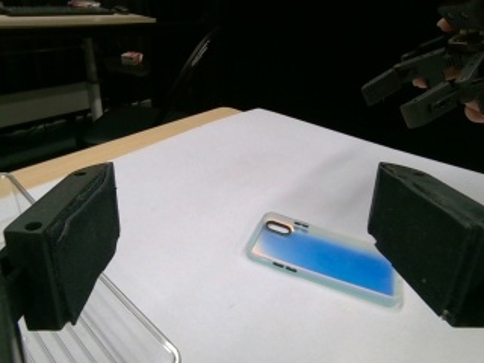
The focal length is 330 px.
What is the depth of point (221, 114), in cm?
75.5
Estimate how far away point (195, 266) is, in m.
0.316
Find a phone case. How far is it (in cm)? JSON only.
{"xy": [336, 260], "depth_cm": 33.3}
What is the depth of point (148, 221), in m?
0.372
